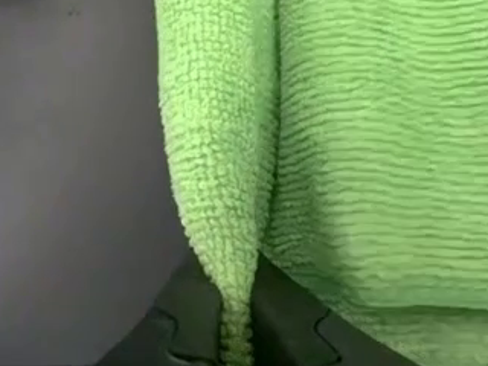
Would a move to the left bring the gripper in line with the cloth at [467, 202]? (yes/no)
no

